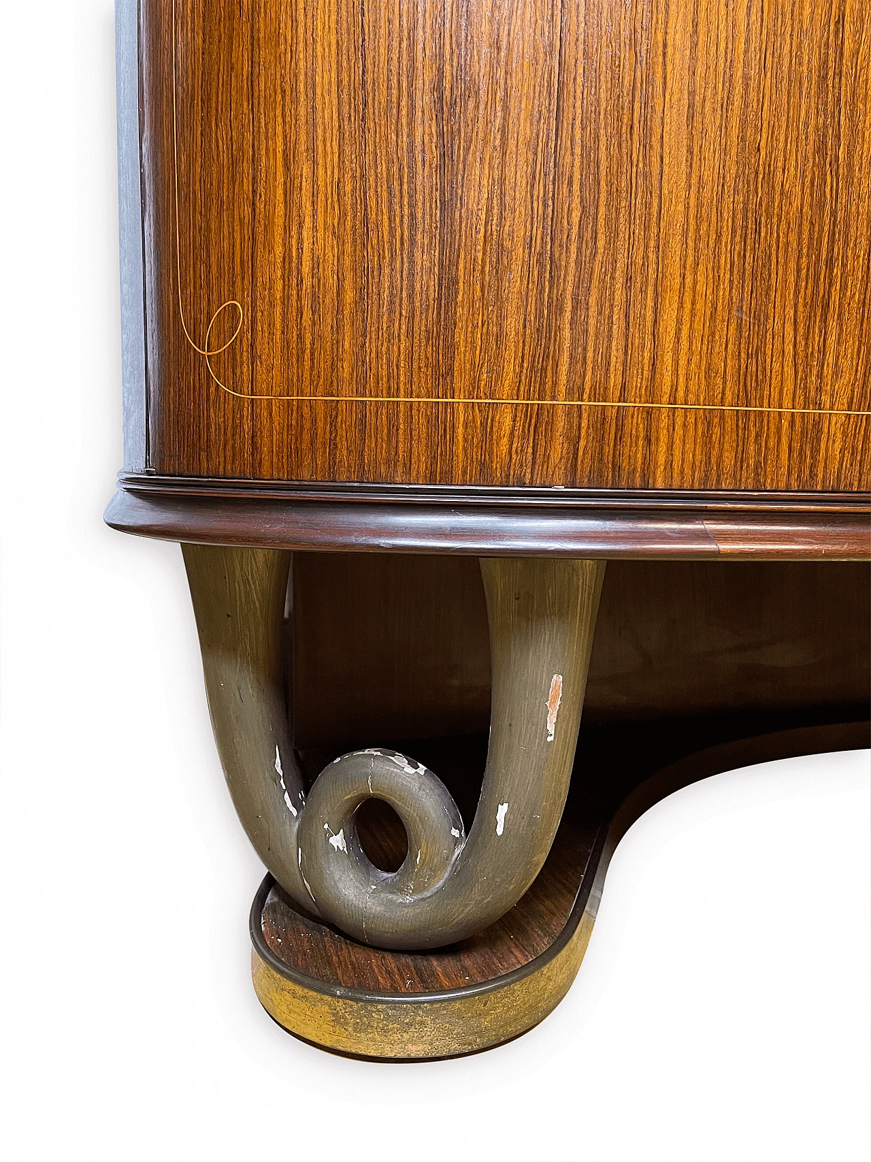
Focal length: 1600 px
Looking at the scrolled leg loop at <415, 793>, how wide is it?
[1] 24.3 cm
[2] 52.3 cm
[3] 11.2 cm

1

